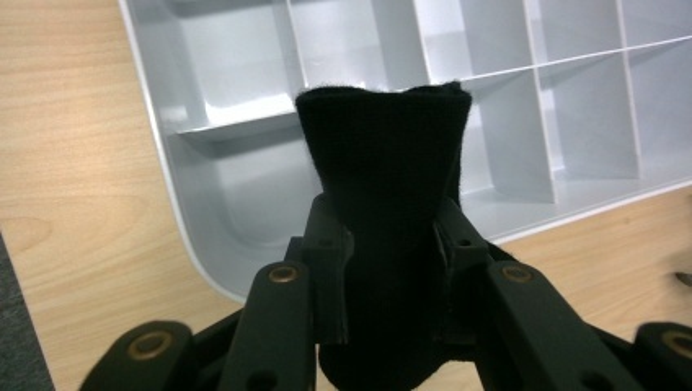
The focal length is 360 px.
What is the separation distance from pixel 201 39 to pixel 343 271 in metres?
0.18

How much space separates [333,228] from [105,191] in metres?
0.17

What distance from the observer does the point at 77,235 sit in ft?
0.63

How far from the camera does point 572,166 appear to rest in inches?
9.93

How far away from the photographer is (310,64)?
21.4 cm

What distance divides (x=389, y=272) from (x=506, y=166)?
168 mm

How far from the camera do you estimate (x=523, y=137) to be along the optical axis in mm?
208

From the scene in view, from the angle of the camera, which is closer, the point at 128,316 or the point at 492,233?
the point at 492,233

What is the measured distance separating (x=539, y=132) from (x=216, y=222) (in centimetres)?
18.0

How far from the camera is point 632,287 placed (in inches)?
11.44

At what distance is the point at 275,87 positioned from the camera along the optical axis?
0.21m

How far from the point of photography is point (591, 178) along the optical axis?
0.23 m

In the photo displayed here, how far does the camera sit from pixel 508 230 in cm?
16.9

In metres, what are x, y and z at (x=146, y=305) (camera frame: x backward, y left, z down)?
(-0.203, 0.116, 0.064)

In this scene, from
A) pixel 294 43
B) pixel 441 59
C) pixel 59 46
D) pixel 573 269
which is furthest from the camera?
pixel 573 269

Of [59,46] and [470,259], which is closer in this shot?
[470,259]

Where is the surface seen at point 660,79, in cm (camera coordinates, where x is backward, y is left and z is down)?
(-23.7, -21.1, -7.9)
